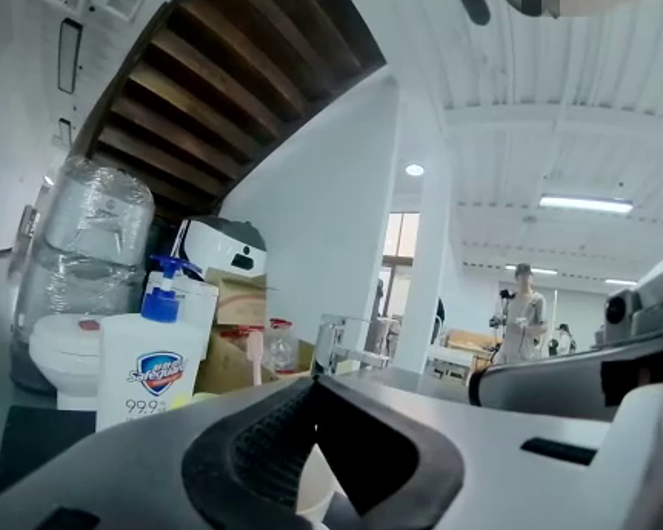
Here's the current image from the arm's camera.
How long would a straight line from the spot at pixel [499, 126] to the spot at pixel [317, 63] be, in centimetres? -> 156.0 cm
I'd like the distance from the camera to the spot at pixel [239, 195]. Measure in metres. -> 2.021 m
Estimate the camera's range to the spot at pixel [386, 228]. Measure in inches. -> 51.7 in
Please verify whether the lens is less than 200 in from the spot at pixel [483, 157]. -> yes
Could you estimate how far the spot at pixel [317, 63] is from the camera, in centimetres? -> 134.3 cm
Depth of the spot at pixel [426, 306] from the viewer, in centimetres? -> 181.5 cm
